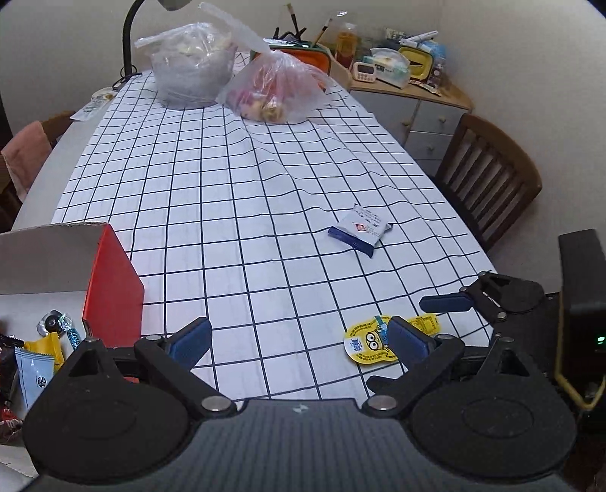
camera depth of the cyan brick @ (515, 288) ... Cyan brick not found.
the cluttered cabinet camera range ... 33in.
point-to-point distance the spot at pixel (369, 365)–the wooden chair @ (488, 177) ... 39in.
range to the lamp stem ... 20in.
